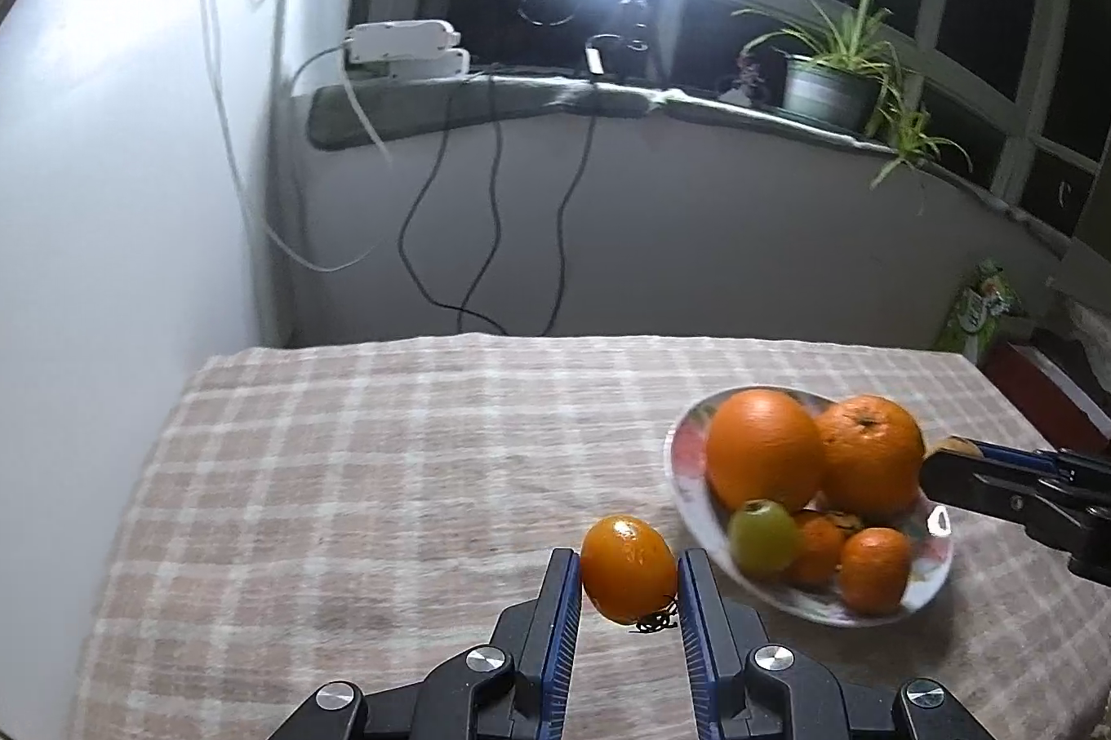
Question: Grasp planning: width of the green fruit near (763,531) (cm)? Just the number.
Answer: 3.2

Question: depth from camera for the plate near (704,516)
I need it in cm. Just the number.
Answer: 24.7

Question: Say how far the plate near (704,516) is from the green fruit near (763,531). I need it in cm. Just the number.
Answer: 4.3

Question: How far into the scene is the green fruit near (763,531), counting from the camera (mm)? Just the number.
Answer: 209

